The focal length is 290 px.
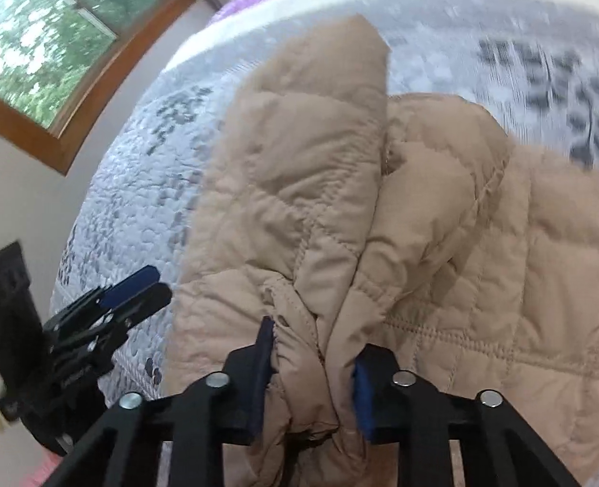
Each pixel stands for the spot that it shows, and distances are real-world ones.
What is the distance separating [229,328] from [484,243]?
0.150m

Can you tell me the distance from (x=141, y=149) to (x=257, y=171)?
1.606 ft

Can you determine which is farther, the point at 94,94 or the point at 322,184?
the point at 94,94

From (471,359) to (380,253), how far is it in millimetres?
94

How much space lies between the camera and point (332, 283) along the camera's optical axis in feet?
0.342

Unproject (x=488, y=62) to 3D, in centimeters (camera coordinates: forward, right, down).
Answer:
(20.4, 18.4, -18.1)

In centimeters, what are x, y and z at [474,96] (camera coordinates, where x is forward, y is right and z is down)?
(19.8, 14.9, -12.8)

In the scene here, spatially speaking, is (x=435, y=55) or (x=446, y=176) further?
(x=435, y=55)

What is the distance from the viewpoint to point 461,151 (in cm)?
12.6

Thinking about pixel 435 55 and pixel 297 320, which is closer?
pixel 297 320

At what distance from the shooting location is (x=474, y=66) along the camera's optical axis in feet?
0.693

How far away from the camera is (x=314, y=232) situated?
0.112 m

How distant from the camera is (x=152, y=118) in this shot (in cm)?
54.0

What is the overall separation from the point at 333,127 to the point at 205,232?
82 millimetres

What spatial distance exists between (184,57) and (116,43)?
3.182ft

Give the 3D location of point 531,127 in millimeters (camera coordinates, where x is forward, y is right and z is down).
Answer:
(159, 175, -91)

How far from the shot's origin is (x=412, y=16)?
0.923 ft

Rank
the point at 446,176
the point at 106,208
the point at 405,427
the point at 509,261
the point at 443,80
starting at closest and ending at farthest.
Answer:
the point at 405,427 → the point at 446,176 → the point at 509,261 → the point at 443,80 → the point at 106,208

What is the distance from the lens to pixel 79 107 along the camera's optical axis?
3.290 ft

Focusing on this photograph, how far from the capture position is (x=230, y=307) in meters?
0.122

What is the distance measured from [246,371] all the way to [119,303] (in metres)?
0.132

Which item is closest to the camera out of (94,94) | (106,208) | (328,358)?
(328,358)

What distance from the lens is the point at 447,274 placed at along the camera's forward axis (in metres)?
0.154
